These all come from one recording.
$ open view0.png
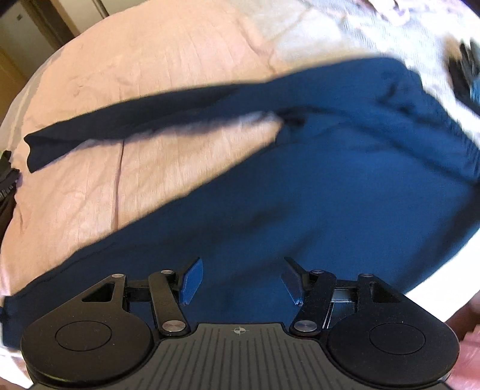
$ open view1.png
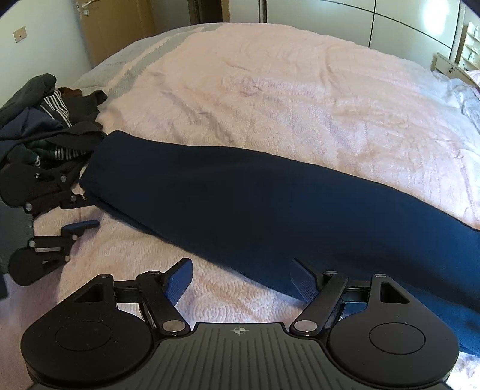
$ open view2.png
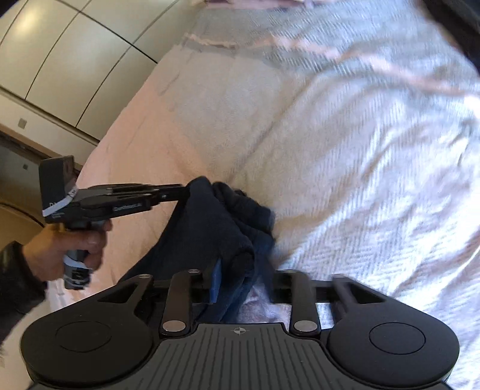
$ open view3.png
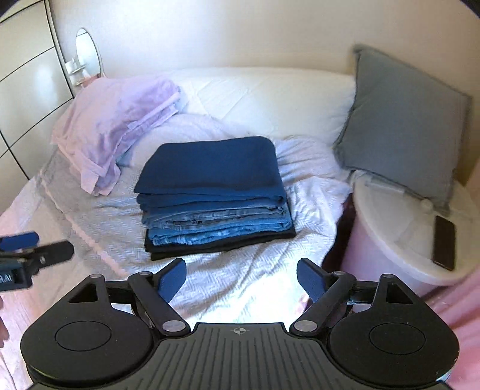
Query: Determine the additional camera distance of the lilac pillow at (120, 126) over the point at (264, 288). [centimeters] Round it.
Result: 22 cm
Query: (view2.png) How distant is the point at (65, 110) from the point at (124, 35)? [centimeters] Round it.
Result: 73 cm
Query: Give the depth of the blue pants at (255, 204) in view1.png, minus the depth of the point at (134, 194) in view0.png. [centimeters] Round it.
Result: -5 cm
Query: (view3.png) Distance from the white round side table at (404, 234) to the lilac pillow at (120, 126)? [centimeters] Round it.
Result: 87 cm
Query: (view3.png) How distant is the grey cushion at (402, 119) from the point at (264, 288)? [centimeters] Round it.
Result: 55 cm
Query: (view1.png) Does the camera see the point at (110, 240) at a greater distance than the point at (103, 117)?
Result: no
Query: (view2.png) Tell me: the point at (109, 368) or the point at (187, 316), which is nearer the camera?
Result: the point at (109, 368)
